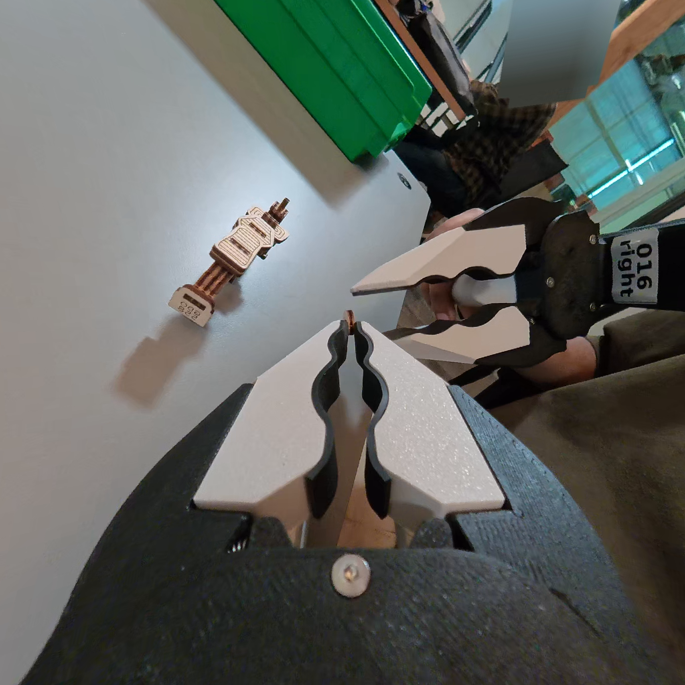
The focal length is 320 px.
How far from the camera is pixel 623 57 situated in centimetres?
190.8

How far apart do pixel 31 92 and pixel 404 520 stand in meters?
0.242

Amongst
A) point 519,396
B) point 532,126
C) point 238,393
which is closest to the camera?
point 238,393

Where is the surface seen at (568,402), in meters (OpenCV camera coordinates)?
(0.194, 0.052, 0.266)

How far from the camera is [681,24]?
128.80 inches

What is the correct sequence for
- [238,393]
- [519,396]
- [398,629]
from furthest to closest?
[519,396], [238,393], [398,629]

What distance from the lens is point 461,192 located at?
6.072 ft

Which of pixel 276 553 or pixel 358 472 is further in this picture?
pixel 358 472

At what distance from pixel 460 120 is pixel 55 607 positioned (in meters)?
1.770

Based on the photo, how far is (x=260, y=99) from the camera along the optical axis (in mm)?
325

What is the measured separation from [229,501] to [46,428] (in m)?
0.082

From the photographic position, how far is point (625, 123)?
4.451 meters

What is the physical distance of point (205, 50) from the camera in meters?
0.298

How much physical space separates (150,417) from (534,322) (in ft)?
0.662

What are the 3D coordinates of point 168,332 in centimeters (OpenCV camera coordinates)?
(-7.7, -0.4, 14.8)

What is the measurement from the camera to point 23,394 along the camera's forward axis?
10.7 centimetres

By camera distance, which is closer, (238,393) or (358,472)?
(238,393)

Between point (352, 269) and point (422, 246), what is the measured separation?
0.130 meters

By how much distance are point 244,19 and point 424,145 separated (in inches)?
72.38

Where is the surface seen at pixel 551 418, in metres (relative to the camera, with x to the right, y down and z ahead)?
(0.181, 0.066, 0.268)

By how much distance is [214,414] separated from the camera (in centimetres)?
8.5

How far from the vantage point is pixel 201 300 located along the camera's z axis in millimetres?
137

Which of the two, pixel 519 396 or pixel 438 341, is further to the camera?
pixel 519 396
